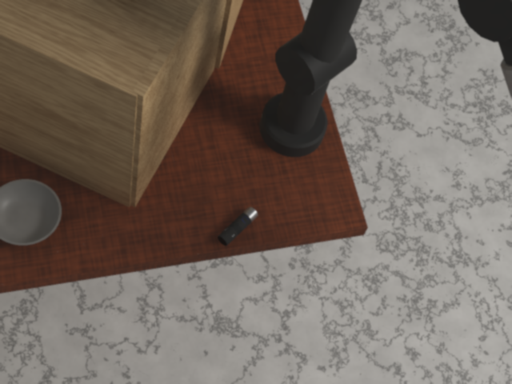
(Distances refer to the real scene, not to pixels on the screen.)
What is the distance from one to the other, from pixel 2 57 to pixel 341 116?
1398 millimetres

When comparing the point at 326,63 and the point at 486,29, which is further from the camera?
the point at 326,63

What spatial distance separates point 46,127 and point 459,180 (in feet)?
4.570

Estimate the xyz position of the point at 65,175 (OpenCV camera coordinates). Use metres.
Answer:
(-0.267, -0.023, 1.406)

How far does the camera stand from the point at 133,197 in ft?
4.528

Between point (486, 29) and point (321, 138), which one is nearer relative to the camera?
point (486, 29)

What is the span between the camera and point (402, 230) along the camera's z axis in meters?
2.382

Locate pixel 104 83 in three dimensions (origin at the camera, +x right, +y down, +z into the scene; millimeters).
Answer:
(-174, -125, 1156)

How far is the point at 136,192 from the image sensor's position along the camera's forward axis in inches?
53.76

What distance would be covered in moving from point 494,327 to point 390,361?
10.53 inches

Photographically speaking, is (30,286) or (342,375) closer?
(30,286)

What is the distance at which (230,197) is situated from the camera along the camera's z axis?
143.3cm

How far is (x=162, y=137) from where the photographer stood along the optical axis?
4.484ft

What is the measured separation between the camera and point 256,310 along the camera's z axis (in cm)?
223.8

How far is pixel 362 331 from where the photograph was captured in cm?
225.0

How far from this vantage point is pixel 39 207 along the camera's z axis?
4.527 ft

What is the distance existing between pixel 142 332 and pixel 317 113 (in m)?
0.919
